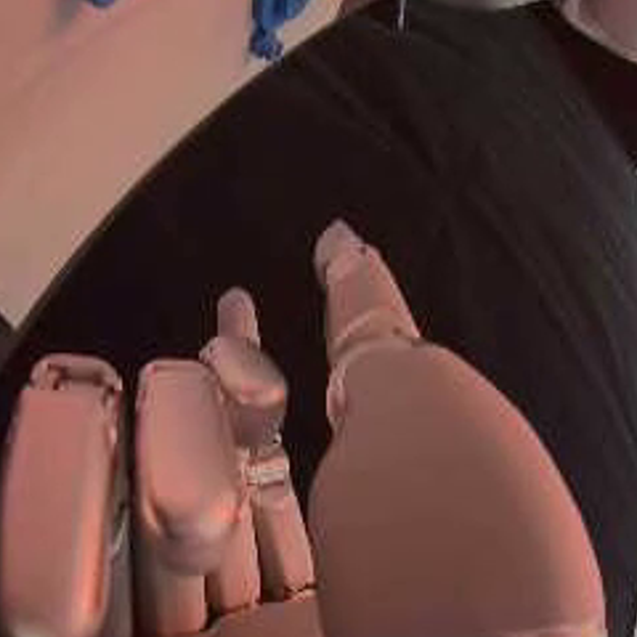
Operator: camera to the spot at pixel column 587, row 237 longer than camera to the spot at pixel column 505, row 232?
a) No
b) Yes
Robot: b
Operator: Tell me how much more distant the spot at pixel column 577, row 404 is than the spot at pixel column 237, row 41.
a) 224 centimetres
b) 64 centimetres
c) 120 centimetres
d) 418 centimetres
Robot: b
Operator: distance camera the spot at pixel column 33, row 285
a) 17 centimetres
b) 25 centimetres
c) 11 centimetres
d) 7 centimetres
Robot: a
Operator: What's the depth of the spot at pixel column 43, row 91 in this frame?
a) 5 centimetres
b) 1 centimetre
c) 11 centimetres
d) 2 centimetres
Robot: c
